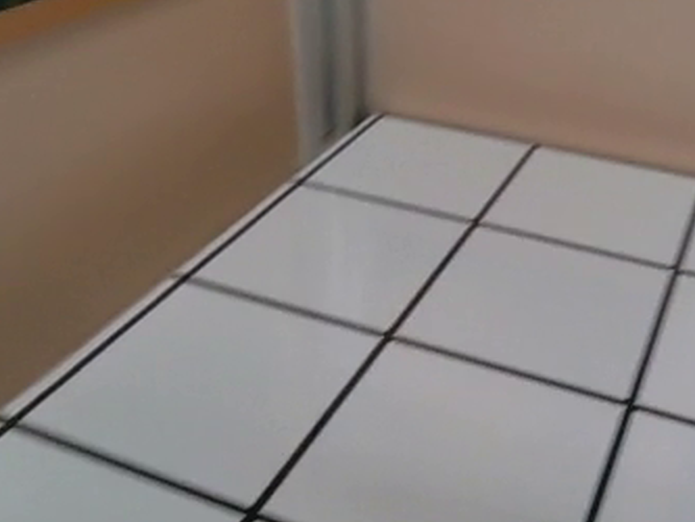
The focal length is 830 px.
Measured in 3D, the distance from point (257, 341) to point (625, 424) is 14.7 cm.
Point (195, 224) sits 43.7 cm from the camera.
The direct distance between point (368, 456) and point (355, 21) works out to 32.6 cm.
